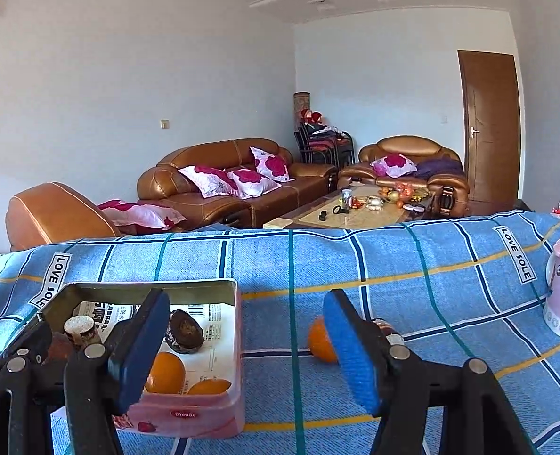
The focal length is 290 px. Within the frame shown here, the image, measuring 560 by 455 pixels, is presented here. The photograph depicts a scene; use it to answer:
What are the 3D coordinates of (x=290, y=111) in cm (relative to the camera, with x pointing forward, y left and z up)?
(415.8, -18.7, 174.7)

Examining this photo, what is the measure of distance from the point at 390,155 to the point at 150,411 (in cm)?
369.1

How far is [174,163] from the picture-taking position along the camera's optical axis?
7.886 feet

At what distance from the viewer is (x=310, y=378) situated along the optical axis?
210 millimetres

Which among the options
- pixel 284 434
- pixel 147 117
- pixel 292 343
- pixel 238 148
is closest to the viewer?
pixel 284 434

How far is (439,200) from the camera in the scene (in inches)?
107.42

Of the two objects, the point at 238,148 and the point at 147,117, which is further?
the point at 238,148

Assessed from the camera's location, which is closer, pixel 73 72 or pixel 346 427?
pixel 346 427

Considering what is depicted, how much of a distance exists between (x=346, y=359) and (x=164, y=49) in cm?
307.4

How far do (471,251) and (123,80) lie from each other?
2.699 metres

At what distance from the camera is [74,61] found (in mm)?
1604

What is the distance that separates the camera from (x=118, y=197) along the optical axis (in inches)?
87.08

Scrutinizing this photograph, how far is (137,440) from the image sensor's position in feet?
0.467

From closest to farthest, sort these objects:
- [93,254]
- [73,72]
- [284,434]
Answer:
1. [284,434]
2. [93,254]
3. [73,72]

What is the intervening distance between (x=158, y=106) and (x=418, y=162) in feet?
9.768

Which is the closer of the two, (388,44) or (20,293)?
(20,293)

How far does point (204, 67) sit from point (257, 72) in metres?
0.933

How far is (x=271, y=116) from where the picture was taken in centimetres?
380.7

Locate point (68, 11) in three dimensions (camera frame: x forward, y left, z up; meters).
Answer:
(1.392, 1.693, 1.809)

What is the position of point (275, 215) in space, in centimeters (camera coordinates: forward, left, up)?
(242.2, 3.5, 10.0)

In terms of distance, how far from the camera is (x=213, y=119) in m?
2.990

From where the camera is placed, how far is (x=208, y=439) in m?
0.154

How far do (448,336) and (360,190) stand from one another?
2.045 meters
